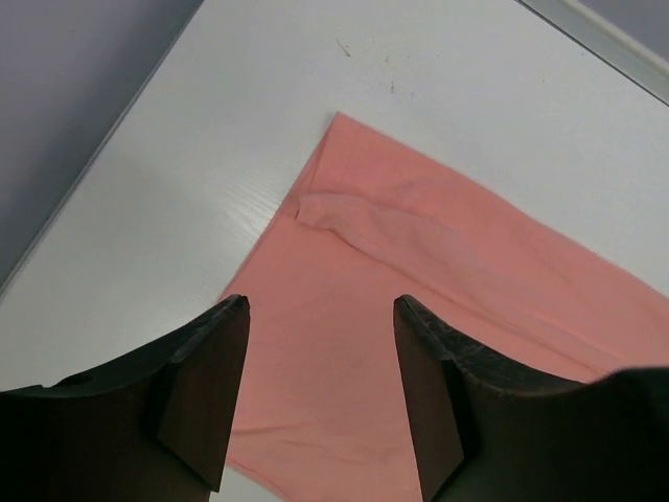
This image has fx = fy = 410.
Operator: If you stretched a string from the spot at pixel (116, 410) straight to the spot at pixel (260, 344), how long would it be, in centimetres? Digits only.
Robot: 30.0
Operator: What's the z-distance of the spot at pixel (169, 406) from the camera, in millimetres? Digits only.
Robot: 80
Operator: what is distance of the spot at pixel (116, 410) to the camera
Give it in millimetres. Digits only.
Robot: 61
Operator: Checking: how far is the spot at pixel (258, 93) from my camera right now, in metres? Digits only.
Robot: 0.360
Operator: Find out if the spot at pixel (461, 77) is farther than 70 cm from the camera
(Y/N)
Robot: N.
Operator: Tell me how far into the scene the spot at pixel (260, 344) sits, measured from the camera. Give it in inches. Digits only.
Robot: 14.0
